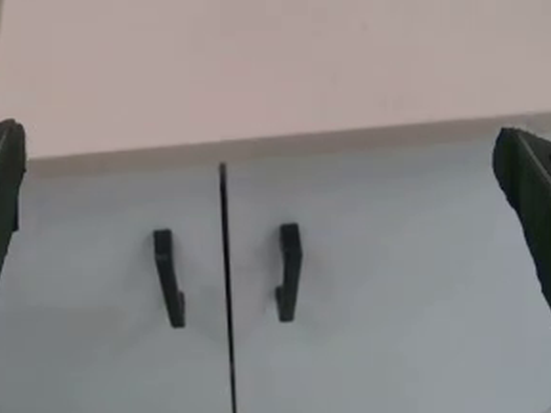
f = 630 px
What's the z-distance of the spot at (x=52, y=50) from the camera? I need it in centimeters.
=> Approximately 36.5 cm.
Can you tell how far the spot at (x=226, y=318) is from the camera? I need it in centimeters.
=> About 45.8 cm.
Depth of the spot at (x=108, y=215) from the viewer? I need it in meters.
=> Around 0.349 m.
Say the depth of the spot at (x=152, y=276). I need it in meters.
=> Somewhere near 0.405 m.
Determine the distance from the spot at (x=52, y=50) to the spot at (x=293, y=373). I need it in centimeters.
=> Close to 33.7 cm.
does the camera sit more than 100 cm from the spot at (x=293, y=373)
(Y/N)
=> N.
